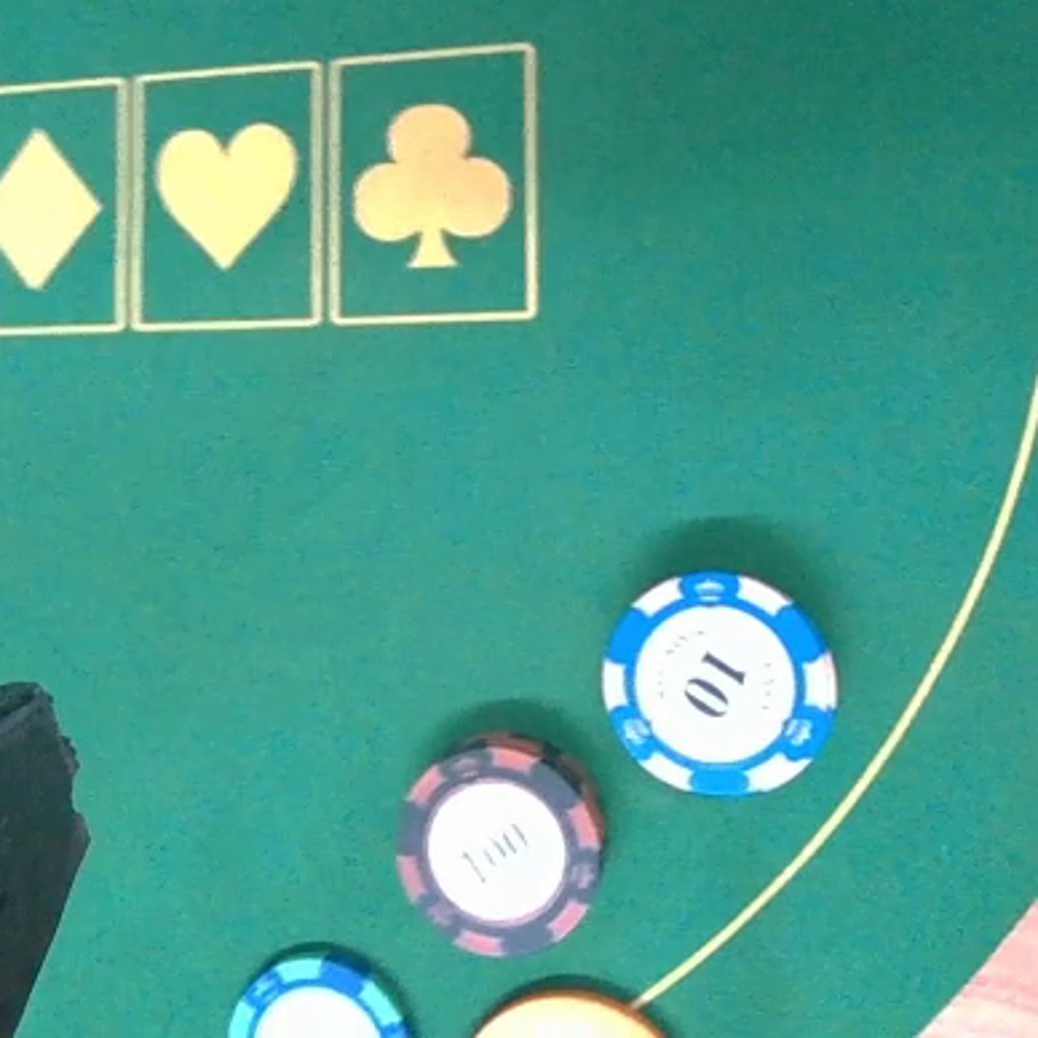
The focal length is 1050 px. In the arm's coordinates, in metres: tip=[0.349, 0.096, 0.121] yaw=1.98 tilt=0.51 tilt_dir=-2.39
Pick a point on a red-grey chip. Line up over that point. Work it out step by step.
Red-grey chip: pixel (501, 846)
Where the gripper would land: (681, 598)
Offset right in the picture ≈ -0.034 m
Offset up in the picture ≈ -0.048 m
Picture right, in the arm's axes = (cos(yaw), sin(yaw)) = (cos(1.98), sin(1.98)) = (-0.398, 0.917)
Picture up, in the arm's axes = (-sin(yaw), cos(yaw)) = (-0.917, -0.398)
Move = offset right · picture right + offset up · picture up = -0.034 · (-0.398, 0.917) + (-0.048) · (-0.917, -0.398) = (0.058, -0.012) m
New position = tip + move = (0.349, 0.096) + (0.058, -0.012) = (0.407, 0.084) m
Length of the move = √(0.058² + (-0.012)²) = 0.059 m
Lined up to begin with (within 0.02 m)? 0.059 ≥ 0.02, so no
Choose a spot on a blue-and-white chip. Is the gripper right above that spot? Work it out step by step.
Blue-and-white chip: pixel (720, 680)
Where the gripper would land: (681, 598)
Offset right in the picture ≈ 0.007 m
Offset up in the picture ≈ -0.014 m
Picture right, in the arm's axes = (cos(yaw), sin(yaw)) = (cos(1.98), sin(1.98)) = (-0.398, 0.917)
Picture up, in the arm's axes = (-sin(yaw), cos(yaw)) = (-0.917, -0.398)
Move = offset right · picture right + offset up · picture up = 0.007 · (-0.398, 0.917) + (-0.014) · (-0.917, -0.398) = (0.010, 0.012) m
New position = tip + move = (0.349, 0.096) + (0.010, 0.012) = (0.359, 0.108) m
Length of the move = √(0.010² + 0.012²) = 0.016 m
Lined up (within 0.02 m)? 0.016 < 0.02, so yes
